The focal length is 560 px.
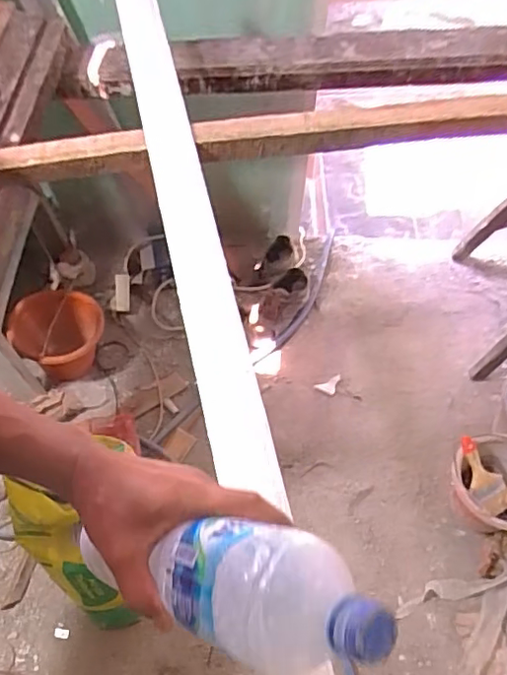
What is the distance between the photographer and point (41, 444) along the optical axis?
0.37m

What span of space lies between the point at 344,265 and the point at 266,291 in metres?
0.34

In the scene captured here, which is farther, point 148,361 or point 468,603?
point 148,361

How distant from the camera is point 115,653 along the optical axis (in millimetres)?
1162

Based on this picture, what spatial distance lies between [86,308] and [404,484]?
104.4 centimetres

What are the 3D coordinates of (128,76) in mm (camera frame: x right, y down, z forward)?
(-259, -481, 1320)

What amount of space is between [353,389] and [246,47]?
847mm

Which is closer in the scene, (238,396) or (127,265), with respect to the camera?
(238,396)

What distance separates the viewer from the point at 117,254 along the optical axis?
196.9 centimetres

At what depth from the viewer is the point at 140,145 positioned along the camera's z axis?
98.2 centimetres

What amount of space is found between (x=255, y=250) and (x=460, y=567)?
122.3 centimetres

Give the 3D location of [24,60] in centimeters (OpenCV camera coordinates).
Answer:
(-45.0, -49.3, 126.1)

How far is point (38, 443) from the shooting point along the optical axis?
368mm

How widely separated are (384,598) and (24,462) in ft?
3.94

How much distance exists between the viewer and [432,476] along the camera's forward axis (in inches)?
58.61

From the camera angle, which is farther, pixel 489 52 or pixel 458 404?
pixel 458 404

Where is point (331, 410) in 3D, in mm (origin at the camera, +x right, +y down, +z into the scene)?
(225, 233, 1650)

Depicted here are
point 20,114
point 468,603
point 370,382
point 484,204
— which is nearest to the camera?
point 20,114

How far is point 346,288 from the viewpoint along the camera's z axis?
1983mm

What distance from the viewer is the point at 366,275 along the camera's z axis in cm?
202.2

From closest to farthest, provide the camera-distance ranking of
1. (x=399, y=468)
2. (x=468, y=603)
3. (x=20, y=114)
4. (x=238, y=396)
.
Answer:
(x=238, y=396)
(x=20, y=114)
(x=468, y=603)
(x=399, y=468)

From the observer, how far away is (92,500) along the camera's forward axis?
360mm

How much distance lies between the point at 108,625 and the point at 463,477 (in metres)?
0.95
